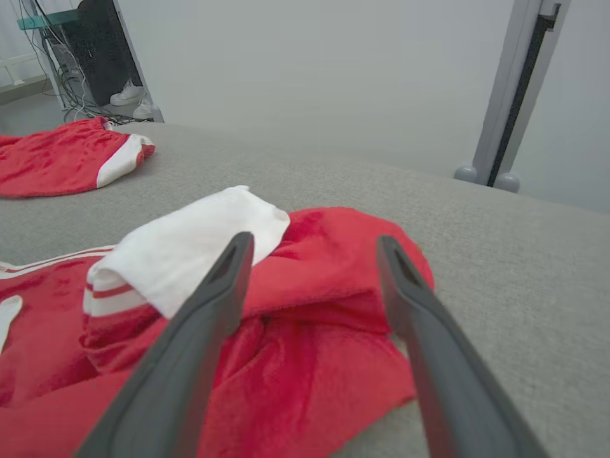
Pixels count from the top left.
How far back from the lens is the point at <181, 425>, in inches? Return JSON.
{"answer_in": 2.2}
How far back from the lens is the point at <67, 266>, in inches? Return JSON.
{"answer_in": 9.0}
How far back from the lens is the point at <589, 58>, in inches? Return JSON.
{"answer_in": 15.0}
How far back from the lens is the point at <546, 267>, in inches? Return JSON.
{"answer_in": 8.1}
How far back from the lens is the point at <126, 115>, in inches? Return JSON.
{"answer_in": 63.5}
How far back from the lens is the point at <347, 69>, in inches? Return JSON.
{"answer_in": 22.9}
